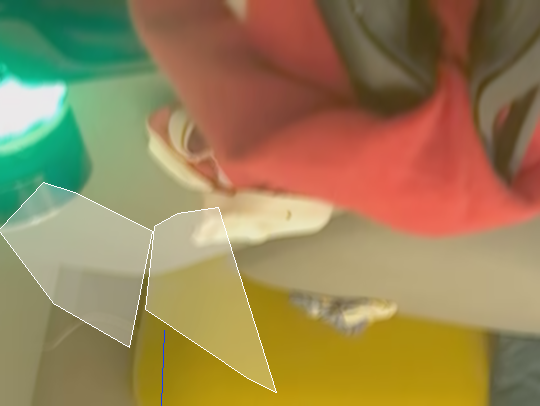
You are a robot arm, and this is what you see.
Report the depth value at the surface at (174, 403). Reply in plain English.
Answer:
The surface at (174, 403) appears at a camera distance of 1.44 m.
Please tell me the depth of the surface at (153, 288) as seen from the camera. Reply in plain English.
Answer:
In camera coordinates, the surface at (153, 288) has a depth of 1.57 m.
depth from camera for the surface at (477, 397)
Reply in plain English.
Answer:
The depth of the surface at (477, 397) is 1.78 m.
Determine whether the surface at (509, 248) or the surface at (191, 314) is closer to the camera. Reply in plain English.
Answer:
The nearer to the camera, of the surface at (509, 248) and the surface at (191, 314), is the surface at (509, 248).
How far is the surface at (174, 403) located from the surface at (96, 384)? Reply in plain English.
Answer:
Between the surface at (174, 403) and the surface at (96, 384), the distance is 0.23 m.
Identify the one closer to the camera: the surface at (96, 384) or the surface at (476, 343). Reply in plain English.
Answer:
Comparing the surface at (96, 384) with the surface at (476, 343), the nearer to the camera is the surface at (96, 384).
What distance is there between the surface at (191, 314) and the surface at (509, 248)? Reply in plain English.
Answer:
The surface at (191, 314) and the surface at (509, 248) are 0.72 m apart.
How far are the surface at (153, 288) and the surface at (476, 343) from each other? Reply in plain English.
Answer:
The straight-line distance between the surface at (153, 288) and the surface at (476, 343) is 0.94 m.
